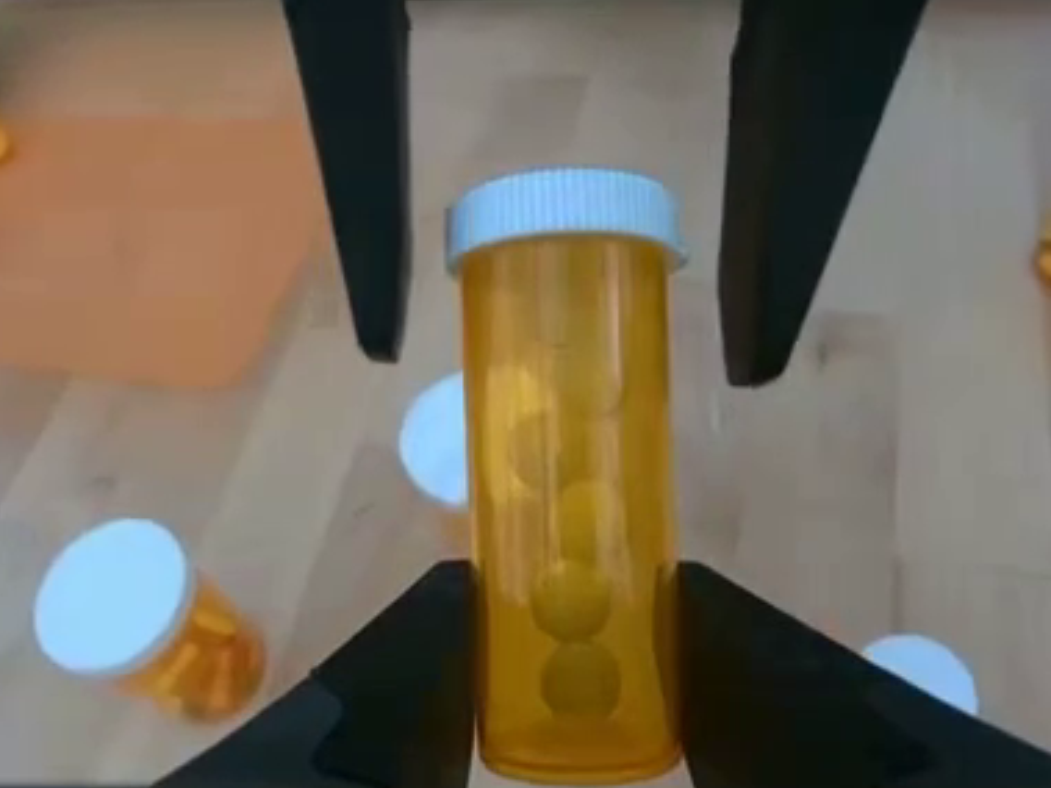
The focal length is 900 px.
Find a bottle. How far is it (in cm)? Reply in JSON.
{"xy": [561, 234], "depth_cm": 9.1}
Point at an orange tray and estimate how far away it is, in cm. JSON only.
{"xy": [148, 223], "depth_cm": 42.8}
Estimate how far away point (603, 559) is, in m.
0.09
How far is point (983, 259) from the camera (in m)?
0.33
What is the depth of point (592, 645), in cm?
8.9
